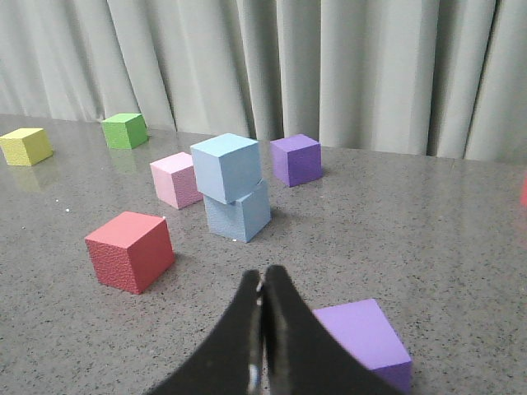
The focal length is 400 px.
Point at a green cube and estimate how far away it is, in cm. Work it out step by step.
Position in the image: (125, 129)
Opposite edges: (125, 113), (125, 148)
Apparent size = 148 - 113 = 35 px
Actual size ≈ 7.5 cm
Distance = focal length × actual size / apparent size = 400 × 7.5 / 35 = 85.7 cm
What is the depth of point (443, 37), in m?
0.643
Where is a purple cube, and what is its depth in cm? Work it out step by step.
Position in the image: (297, 156)
Opposite edges: (294, 135), (300, 184)
Apparent size = √((300 - 294)² + (184 - 135)²) = 49 px
Actual size ≈ 8.1 cm
Distance = focal length × actual size / apparent size = 400 × 8.1 / 49 = 66.1 cm
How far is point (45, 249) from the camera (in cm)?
53.4
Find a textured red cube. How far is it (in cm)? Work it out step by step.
Position in the image: (130, 251)
Opposite edges: (94, 265), (169, 240)
Apparent size = √((169 - 94)² + (265 - 240)²) = 79 px
Actual size ≈ 8.4 cm
Distance = focal length × actual size / apparent size = 400 × 8.4 / 79 = 42.5 cm
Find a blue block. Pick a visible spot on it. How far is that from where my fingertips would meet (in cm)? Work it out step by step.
Where the fingertips would meet: at (271, 299), depth ≈ 11.7 cm
Blue block: at (226, 160), depth ≈ 45.5 cm
Forward = object depth - fingertip depth = 45.5 - 11.7 = 33.8 cm
Right of the fingertips ≈ -4.2 cm
Down from the fingertips ≈ -6.3 cm
Total distance = √(forward² + right² + down²) = √(33.8² + (-4.2)² + (-6.3)²) = 34.6 cm
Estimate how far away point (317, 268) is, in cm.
44.8
